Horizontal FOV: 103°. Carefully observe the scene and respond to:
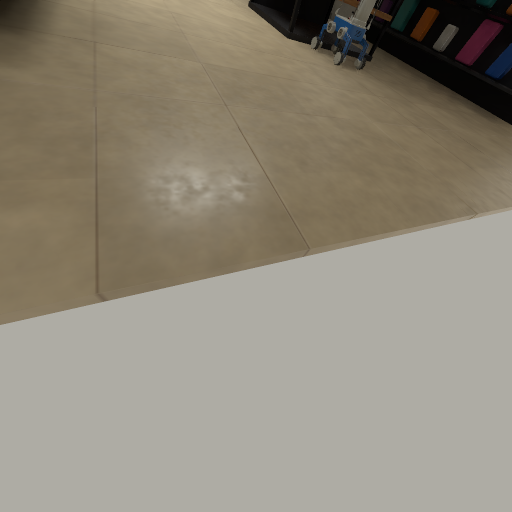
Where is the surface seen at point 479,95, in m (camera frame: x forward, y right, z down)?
(3.451, 3.820, -2.743)

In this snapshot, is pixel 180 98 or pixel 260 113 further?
pixel 260 113

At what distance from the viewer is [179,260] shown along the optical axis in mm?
549

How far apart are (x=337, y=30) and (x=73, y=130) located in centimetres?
324.3

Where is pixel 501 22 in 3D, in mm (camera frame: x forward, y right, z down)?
(3047, 3705, -3524)

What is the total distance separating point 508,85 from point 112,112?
5391mm

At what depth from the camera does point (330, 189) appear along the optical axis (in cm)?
92.2

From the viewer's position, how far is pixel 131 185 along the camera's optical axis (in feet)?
2.136

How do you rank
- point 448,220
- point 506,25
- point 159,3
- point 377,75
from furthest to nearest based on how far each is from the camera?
1. point 506,25
2. point 377,75
3. point 159,3
4. point 448,220

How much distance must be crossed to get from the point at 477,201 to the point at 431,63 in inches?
188.57

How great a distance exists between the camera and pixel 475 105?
3.426 metres

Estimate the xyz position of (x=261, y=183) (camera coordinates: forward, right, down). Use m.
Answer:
(0.822, 0.022, -0.295)

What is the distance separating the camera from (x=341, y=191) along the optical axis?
3.069 feet

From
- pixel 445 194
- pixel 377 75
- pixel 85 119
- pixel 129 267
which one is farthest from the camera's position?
pixel 377 75

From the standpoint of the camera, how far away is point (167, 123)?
0.893 metres

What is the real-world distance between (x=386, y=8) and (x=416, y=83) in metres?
2.559

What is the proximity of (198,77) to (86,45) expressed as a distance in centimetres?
59.9

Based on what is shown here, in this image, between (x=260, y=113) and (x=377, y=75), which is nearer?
(x=260, y=113)

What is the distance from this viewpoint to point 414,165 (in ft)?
4.335

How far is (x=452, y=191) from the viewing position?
4.074ft

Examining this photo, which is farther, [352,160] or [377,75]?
[377,75]

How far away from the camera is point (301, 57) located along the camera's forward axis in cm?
222.6

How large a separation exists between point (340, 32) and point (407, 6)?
3252 mm
